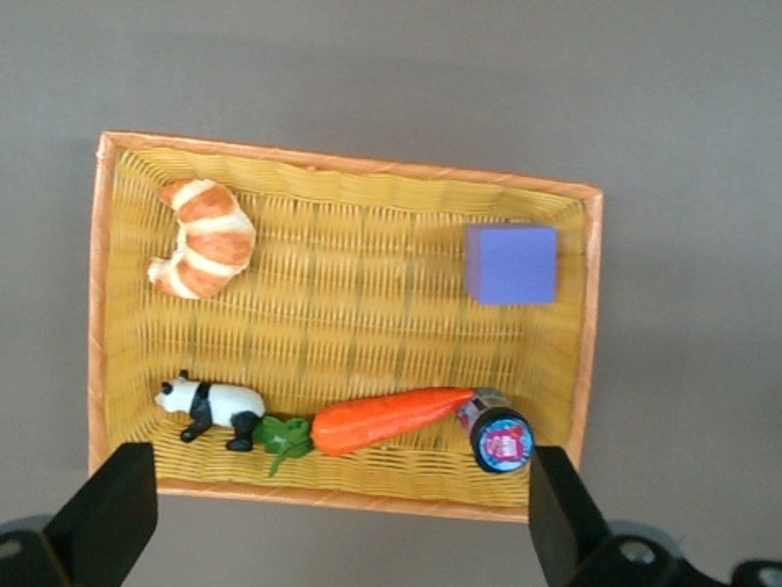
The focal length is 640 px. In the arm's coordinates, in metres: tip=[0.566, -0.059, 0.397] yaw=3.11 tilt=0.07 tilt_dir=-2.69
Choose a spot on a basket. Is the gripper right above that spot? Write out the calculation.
Basket: at (350, 305)
Where the gripper would land: (344, 289)
Gap right in the picture: about 0.004 m
Gap up in the picture: about -0.014 m
Picture right, in the arm's axes = (cos(yaw), sin(yaw)) = (cos(3.11), sin(3.11)) = (-1.000, 0.032)
Picture up, in the arm's axes = (-sin(yaw), cos(yaw)) = (-0.032, -1.000)
Move = gap right * picture right + gap up * picture up = 0.004 * (-1.000, 0.032) + (-0.014) * (-0.032, -1.000) = (-0.004, 0.014) m
New position = tip + move = (0.566, -0.059) + (-0.004, 0.014) = (0.562, -0.045) m
Distance to move = sqrt((-0.004)^2 + 0.014^2) = 0.015 m
Lined up (within 0.02 m)? 0.015 < 0.02, so yes
